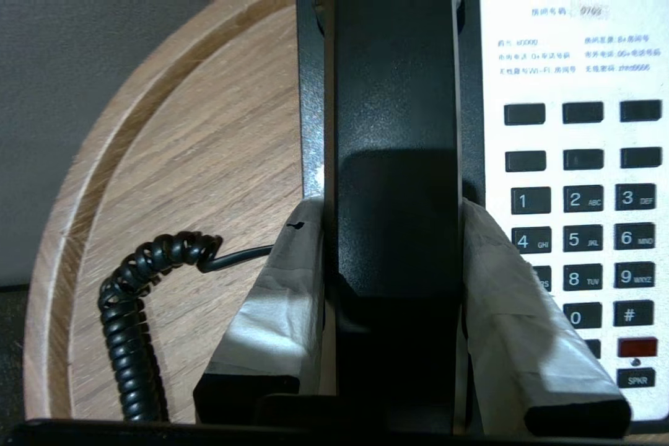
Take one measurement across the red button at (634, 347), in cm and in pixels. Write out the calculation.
True size ≈ 1.5 cm
Edge pixels: (618, 347), (656, 347)
Size in the image = 656 - 618 = 38 px
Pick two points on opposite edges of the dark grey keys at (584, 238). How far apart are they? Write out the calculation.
True size ≈ 1.5 cm
Edge pixels: (564, 238), (602, 238)
Size in the image = 602 - 564 = 38 px
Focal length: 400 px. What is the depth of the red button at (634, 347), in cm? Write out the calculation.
Depth = focal length · true size / size in the image = 400 · 1.5 / 38 = 15.8 cm
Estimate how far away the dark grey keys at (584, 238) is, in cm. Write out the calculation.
Depth = focal length · true size / size in the image = 400 · 1.5 / 38 = 15.8 cm
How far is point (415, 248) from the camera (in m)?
0.092
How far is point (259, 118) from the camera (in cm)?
19.7
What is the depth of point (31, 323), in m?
0.183
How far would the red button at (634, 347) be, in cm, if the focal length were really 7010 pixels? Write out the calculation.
Depth = focal length · true size / size in the image = 7010 · 1.5 / 38 = 276.7 cm
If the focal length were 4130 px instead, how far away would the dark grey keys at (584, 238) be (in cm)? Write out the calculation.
Depth = focal length · true size / size in the image = 4130 · 1.5 / 38 = 163.0 cm
